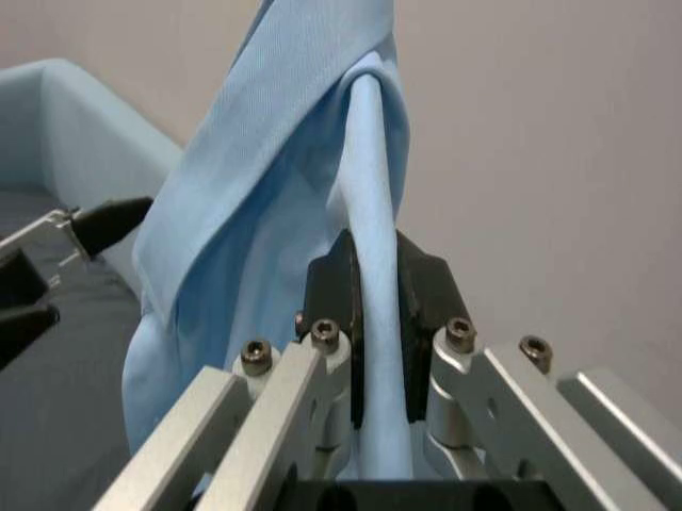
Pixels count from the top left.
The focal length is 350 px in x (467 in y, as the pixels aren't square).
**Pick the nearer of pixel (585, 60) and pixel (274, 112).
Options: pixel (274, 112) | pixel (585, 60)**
pixel (274, 112)

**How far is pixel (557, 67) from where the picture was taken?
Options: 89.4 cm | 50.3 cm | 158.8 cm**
50.3 cm

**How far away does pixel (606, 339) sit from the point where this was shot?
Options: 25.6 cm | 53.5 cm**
53.5 cm

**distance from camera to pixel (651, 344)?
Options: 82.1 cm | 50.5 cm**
50.5 cm

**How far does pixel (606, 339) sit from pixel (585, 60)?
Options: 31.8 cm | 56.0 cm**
31.8 cm

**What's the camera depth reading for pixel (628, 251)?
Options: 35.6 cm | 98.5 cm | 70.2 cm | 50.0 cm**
50.0 cm

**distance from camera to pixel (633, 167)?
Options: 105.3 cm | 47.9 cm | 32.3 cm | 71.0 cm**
47.9 cm

